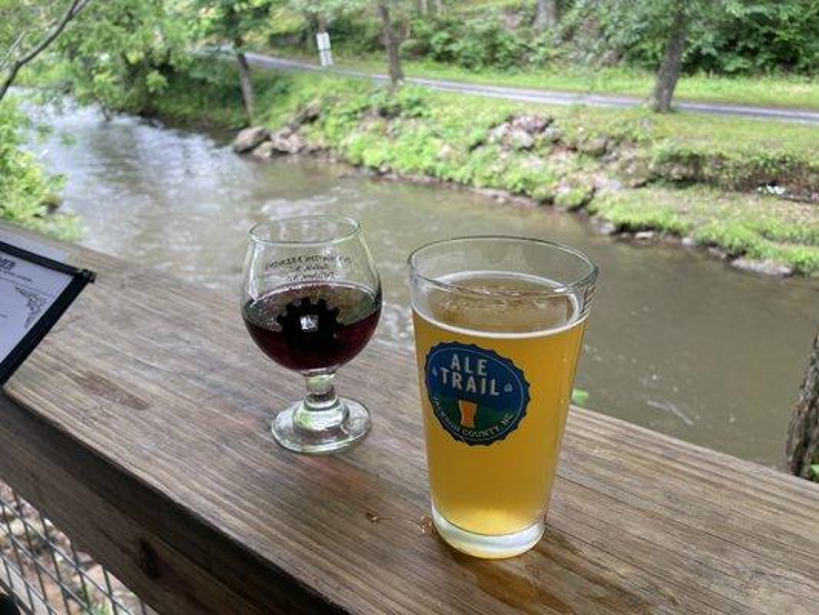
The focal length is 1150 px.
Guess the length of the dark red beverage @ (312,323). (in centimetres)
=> 6.7 cm.
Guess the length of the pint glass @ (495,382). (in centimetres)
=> 15.3 cm.
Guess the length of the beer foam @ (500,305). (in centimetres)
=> 8.1 cm.
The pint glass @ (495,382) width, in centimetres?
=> 7.4 cm.
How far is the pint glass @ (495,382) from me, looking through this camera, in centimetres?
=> 54.5 cm.
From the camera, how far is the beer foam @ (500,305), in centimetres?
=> 54.5 cm.
